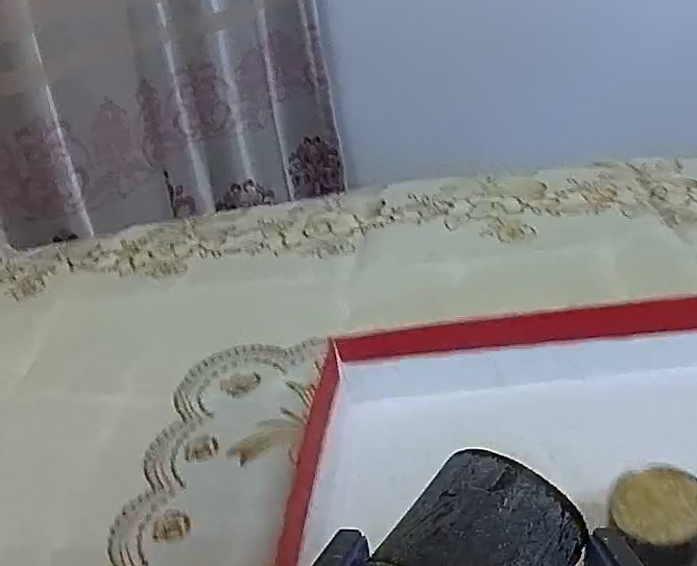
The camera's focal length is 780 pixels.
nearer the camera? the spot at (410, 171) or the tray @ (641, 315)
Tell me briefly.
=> The tray @ (641, 315) is in front.
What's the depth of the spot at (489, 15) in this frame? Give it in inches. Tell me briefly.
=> 45.6 inches from the camera.
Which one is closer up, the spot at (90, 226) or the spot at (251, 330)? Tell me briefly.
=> Pretty sure it's the spot at (251, 330).
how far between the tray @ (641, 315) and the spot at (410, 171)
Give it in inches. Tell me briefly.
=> Roughly 40.8 inches in a straight line.
